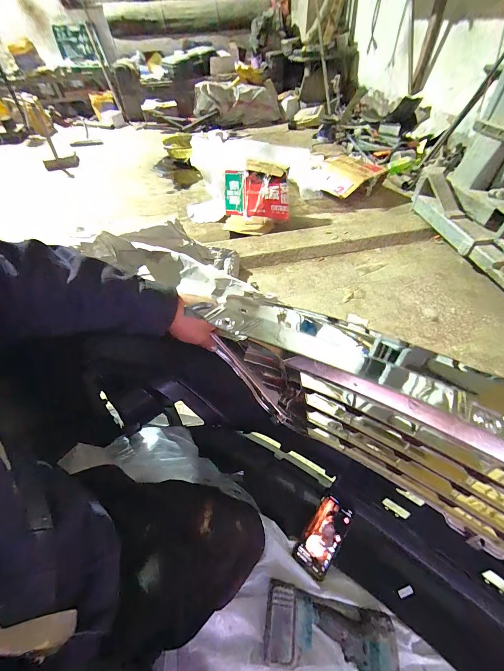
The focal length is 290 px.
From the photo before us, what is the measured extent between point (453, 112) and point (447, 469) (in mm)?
2483

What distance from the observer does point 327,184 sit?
5.820 ft

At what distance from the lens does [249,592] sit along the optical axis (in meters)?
0.589

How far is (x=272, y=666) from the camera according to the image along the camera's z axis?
0.504 meters

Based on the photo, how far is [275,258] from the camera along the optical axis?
53.76 inches

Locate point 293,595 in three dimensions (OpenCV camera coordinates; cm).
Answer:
(7.9, 49.2, 54.1)

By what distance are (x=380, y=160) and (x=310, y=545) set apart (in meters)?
2.427

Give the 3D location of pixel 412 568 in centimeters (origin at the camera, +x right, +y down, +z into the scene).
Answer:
(33.7, 48.8, 60.0)

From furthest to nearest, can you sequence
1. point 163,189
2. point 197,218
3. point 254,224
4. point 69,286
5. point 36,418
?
point 163,189
point 197,218
point 254,224
point 36,418
point 69,286

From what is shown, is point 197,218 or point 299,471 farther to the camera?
point 197,218

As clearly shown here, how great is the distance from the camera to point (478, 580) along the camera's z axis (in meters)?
0.558

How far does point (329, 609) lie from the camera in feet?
1.807

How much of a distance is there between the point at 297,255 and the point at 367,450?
1.062 m

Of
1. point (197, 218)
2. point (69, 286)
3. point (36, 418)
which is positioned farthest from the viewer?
point (197, 218)

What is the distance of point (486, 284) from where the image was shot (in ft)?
3.841

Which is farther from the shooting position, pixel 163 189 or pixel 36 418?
pixel 163 189

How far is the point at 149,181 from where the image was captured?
2184 mm

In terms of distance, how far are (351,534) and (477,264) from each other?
4.025ft

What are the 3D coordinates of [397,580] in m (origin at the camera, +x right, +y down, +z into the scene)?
(0.303, 0.512, 0.596)

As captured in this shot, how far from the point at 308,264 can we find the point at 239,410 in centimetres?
88.3

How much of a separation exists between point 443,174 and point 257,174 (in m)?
0.959

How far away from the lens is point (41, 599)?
0.191m

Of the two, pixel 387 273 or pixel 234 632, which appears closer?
pixel 234 632
